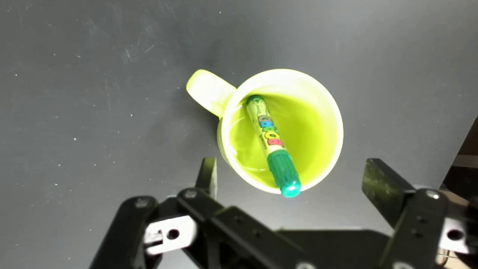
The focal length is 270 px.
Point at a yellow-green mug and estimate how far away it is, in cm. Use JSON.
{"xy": [299, 99], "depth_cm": 22.7}
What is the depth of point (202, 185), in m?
0.125
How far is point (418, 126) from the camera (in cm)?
30.9
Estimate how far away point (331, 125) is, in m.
0.203
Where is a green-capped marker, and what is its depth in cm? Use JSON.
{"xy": [281, 166], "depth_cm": 18.6}
